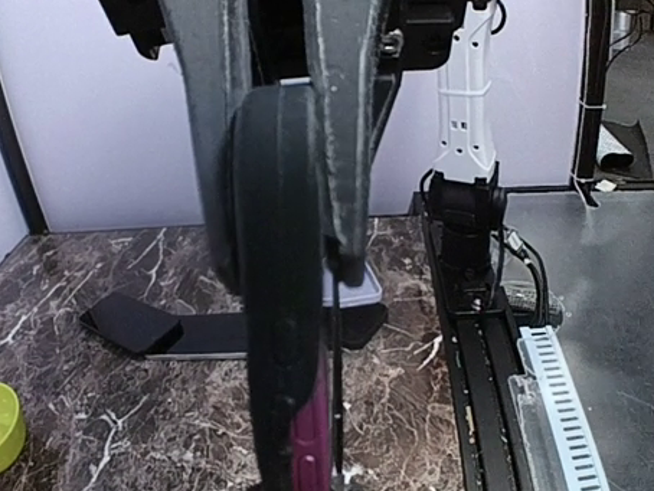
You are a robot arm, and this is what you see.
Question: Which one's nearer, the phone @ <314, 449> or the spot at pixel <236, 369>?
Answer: the phone @ <314, 449>

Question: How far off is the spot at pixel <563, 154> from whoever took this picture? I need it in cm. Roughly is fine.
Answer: 75 centimeters

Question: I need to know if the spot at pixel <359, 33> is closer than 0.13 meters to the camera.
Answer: yes

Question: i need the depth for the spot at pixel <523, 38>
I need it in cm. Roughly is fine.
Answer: 66 centimeters

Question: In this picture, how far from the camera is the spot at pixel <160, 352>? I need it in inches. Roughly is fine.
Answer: 21 inches

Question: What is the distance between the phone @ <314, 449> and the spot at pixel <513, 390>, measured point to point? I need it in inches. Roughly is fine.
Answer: 17 inches

